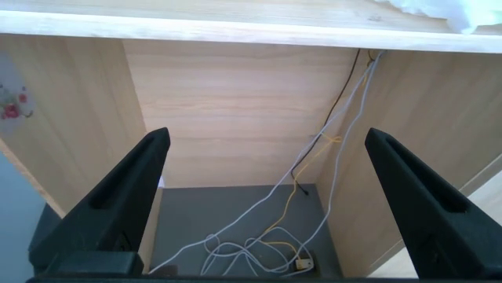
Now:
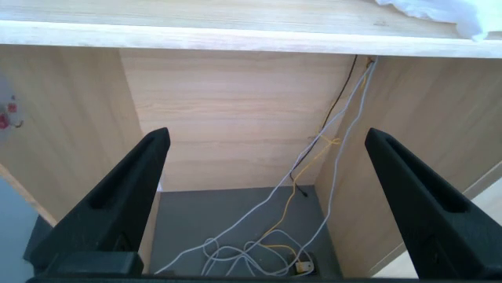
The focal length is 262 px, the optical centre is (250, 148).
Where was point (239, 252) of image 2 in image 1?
[240, 249]
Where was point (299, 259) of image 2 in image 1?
[299, 256]
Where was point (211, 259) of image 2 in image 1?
[212, 255]
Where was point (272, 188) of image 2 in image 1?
[273, 185]
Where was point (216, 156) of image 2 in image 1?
[218, 153]
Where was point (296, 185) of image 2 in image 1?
[297, 183]
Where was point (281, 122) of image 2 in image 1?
[283, 120]
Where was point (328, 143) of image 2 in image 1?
[329, 141]
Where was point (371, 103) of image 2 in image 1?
[372, 101]
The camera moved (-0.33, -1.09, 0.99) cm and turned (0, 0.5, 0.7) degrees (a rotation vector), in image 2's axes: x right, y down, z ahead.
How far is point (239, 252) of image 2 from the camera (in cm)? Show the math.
In image 1: (240, 249)
Lens distortion: small
Corrected for the turn = (240, 249) rotated by (0, -0.5, -0.7) degrees = (239, 249)
Disparity in y = 249 − 252 = -3 px, too small to triangulate
Depth ≈ 101.5 cm
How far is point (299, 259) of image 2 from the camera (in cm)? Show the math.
In image 1: (299, 256)
Lens distortion: small
Corrected for the turn = (299, 256) rotated by (0, -0.5, -0.7) degrees = (298, 255)
Disparity in y = 255 − 259 = -4 px, too small to triangulate
Depth ≈ 101.7 cm
